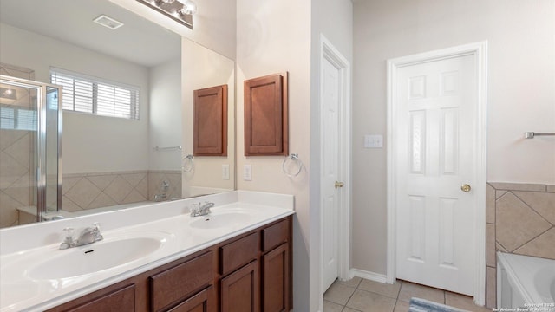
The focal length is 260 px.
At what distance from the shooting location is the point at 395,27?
2438 millimetres

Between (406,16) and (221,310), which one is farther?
(406,16)

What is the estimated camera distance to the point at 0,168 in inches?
39.6

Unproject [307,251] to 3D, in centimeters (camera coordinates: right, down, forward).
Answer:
(20, 65, 178)

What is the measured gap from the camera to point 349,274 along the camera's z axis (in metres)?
2.55

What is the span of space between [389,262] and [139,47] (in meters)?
2.63

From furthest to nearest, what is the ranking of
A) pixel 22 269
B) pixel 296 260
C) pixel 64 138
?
pixel 296 260 > pixel 64 138 > pixel 22 269

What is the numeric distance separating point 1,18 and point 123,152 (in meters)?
0.69

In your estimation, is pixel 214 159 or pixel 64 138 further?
pixel 214 159

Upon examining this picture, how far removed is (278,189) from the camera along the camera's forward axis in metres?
1.89

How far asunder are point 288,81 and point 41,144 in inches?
54.7

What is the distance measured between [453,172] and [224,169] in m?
1.93

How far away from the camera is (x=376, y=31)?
2518mm

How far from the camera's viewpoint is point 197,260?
110 centimetres

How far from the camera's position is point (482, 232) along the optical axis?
6.82ft

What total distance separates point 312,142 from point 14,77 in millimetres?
1506

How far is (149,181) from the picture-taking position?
60.4 inches

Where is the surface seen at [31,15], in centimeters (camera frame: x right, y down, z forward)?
(-103, -59, 109)

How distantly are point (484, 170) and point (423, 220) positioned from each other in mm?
639

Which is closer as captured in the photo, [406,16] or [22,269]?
[22,269]

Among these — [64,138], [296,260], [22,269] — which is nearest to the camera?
[22,269]

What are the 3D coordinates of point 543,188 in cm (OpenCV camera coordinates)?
(191, 23, 188)

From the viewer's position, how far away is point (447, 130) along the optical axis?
2.24 meters
